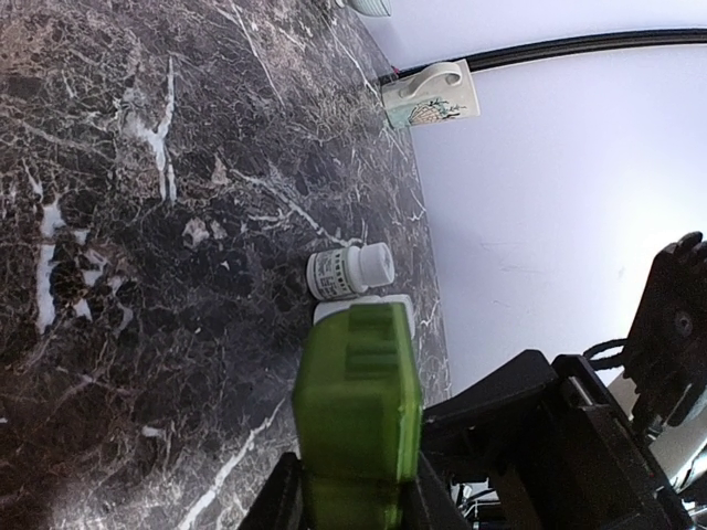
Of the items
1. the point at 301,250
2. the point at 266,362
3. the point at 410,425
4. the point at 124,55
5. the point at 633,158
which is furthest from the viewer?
the point at 633,158

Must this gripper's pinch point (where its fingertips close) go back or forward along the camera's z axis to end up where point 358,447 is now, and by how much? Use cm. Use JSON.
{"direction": "back", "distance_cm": 2.5}

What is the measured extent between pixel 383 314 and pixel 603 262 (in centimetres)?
76.4

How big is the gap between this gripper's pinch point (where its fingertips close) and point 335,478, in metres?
0.025

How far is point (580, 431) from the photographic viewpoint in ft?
0.375

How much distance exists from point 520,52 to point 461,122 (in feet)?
0.716

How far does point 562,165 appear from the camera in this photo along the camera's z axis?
68.0cm

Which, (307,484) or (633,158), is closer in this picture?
(307,484)

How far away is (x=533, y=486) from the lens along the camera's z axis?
130mm

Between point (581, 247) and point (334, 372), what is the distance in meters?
0.773

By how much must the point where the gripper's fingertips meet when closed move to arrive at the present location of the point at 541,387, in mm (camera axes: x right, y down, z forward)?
(76, -6, 39)

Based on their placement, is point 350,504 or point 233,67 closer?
point 350,504

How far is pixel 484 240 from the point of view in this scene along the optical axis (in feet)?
2.448

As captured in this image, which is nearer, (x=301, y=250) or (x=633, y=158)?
(x=301, y=250)

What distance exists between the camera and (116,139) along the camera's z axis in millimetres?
116

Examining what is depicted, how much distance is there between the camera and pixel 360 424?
0.215ft

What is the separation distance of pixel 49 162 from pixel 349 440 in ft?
0.378

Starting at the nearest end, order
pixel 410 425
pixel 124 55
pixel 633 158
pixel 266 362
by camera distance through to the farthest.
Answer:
pixel 410 425, pixel 124 55, pixel 266 362, pixel 633 158

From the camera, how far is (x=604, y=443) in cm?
10.2

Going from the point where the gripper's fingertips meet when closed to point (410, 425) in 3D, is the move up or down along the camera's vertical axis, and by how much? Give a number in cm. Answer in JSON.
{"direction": "up", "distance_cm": 2.5}

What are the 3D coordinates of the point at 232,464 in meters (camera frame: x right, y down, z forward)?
(-0.049, 0.086, 0.145)

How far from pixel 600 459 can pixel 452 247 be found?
0.693 m

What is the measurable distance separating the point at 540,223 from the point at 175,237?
2.412 ft

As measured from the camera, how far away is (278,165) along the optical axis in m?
0.226

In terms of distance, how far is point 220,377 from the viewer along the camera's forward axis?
0.497 feet

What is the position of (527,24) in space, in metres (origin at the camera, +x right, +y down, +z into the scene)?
(0.368, -0.485, 0.593)

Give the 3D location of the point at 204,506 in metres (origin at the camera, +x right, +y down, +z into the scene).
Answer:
(-0.056, 0.096, 0.124)
